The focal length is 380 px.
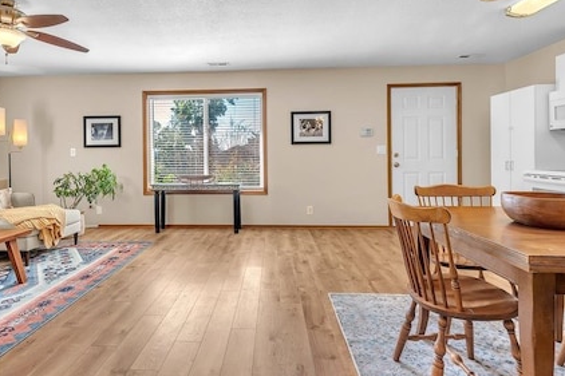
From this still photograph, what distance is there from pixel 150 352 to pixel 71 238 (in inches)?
135

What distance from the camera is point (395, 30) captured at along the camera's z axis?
3.82 m

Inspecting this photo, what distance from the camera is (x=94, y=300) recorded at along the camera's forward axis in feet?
9.10

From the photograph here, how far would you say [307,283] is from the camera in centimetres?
326

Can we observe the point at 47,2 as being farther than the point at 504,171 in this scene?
No

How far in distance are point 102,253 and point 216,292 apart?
1840 mm

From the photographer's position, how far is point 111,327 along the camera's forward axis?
2356 mm

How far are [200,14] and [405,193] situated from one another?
3.93m

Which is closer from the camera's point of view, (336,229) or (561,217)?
(561,217)

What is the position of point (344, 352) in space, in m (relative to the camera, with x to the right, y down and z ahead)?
(0.32, 0.88, 2.15)

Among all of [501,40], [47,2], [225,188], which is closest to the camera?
[47,2]

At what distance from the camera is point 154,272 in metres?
3.48

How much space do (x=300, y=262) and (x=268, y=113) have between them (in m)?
2.53

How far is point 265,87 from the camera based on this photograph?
551cm

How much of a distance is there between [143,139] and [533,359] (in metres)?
5.28

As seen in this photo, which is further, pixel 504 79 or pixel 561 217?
pixel 504 79

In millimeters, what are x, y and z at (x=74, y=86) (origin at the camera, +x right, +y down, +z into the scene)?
(-3220, -1571, 5450)

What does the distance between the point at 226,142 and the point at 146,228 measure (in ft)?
5.78

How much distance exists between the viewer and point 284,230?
5.46 metres

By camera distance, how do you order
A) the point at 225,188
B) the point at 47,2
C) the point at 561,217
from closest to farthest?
the point at 561,217
the point at 47,2
the point at 225,188

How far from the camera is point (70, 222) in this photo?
4.31 meters

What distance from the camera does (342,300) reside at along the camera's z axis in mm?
2883

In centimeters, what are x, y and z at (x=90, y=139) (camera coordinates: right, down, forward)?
(-297, -74, 552)
